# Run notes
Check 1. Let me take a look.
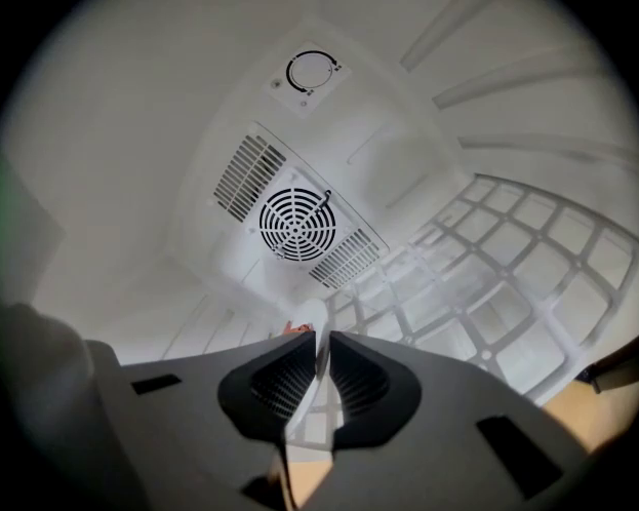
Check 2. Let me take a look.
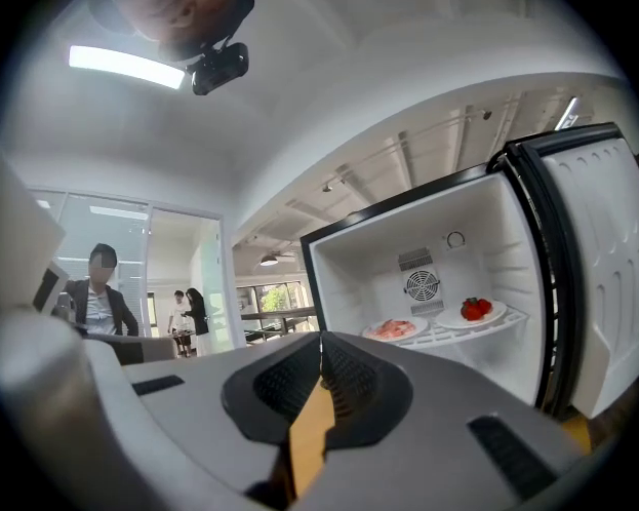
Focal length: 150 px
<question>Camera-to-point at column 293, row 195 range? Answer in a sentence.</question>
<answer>The point at column 293, row 195 sits 151.4 centimetres from the camera.</answer>
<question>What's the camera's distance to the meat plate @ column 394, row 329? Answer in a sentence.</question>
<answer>The meat plate @ column 394, row 329 lies at roughly 30.7 centimetres from the camera.</answer>
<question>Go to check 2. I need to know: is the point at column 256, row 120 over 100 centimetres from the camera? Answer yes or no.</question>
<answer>Yes</answer>
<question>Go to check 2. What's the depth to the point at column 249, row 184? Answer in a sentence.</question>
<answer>Looking through the camera, the point at column 249, row 184 is about 185.6 centimetres away.</answer>
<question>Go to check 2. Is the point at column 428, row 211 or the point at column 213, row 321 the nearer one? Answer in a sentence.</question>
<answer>Looking at the point at column 428, row 211 and the point at column 213, row 321, the camera sits closer to the point at column 428, row 211.</answer>
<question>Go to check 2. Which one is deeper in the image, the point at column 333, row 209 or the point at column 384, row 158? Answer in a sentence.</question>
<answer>Of the point at column 384, row 158 and the point at column 333, row 209, the one sitting further away is the point at column 333, row 209.</answer>
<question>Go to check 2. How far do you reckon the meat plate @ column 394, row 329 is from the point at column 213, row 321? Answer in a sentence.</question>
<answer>The vector from the meat plate @ column 394, row 329 to the point at column 213, row 321 has a length of 243.0 centimetres.</answer>
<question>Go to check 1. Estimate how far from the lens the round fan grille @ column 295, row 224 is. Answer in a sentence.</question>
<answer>The depth of the round fan grille @ column 295, row 224 is 14.8 centimetres.</answer>
